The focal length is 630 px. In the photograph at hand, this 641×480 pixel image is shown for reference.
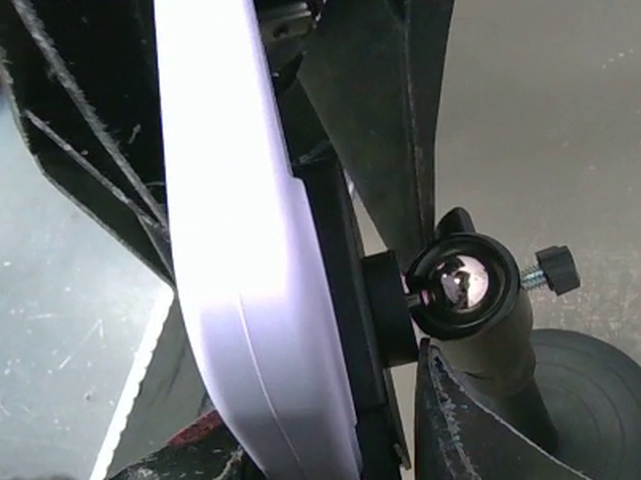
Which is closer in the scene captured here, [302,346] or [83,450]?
[302,346]

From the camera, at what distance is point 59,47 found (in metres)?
0.113

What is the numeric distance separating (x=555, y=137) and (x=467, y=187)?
59mm

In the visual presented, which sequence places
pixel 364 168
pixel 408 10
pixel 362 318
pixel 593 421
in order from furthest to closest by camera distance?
pixel 593 421, pixel 364 168, pixel 408 10, pixel 362 318

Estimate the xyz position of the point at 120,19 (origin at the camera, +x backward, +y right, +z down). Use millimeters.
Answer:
(-116, -35, -39)

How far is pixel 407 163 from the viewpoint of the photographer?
16.7 cm

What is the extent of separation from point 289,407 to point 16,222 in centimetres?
56.6

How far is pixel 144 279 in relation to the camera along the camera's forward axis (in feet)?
1.498

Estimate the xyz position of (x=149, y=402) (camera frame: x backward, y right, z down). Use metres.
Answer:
(-0.393, -0.106, 0.101)

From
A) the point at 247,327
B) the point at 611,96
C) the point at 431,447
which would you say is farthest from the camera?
the point at 611,96

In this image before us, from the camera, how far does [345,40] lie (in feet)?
0.555

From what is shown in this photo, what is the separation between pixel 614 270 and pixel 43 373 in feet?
1.251

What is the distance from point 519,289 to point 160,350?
12.55 inches

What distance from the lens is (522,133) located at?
1.231ft

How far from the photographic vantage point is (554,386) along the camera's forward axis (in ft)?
0.909

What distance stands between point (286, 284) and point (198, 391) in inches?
12.96

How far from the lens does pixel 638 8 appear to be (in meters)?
0.385

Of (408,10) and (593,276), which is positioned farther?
(593,276)

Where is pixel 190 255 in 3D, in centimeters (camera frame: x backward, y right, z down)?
(-7.1, -1.4, 0.2)

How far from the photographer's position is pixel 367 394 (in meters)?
0.114

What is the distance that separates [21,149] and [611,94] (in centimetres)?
53.9

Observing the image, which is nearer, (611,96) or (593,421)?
(593,421)

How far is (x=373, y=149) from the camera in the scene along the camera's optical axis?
0.579ft
